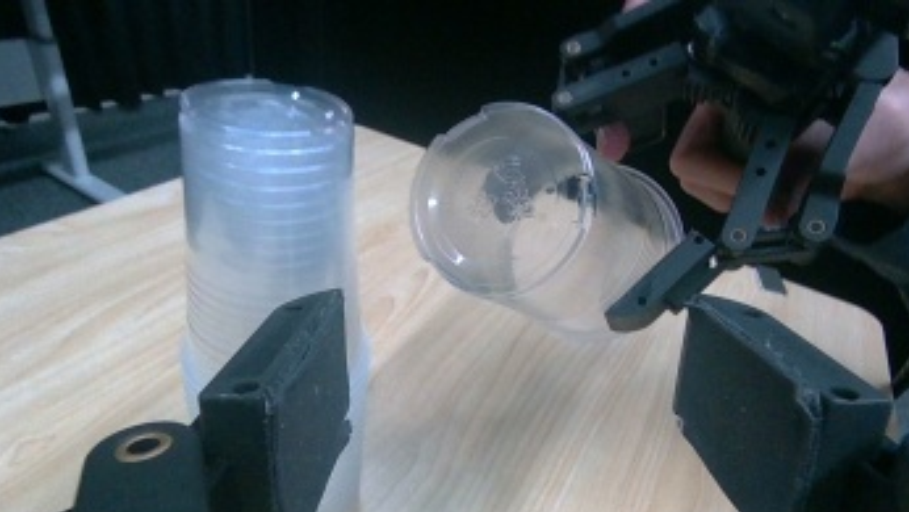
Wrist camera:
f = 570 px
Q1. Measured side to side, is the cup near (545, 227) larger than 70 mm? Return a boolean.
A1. False

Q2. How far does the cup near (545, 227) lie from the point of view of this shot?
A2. 14.0 cm from the camera.

